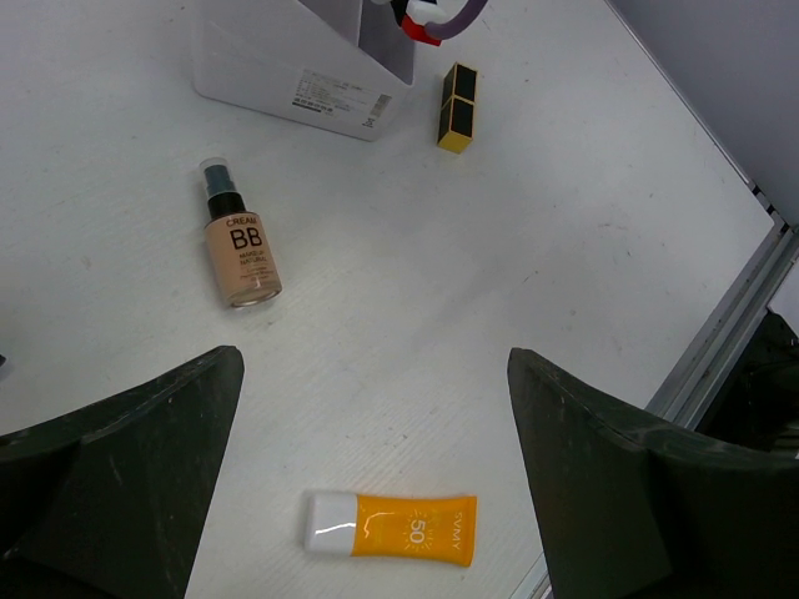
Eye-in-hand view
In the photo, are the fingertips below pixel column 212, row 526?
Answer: nope
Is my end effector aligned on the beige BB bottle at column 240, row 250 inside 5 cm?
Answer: nope
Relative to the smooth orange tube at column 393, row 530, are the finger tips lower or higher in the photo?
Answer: higher
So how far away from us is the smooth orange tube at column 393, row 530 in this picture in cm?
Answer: 30.3
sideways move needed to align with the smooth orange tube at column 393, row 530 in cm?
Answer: right: 0.8
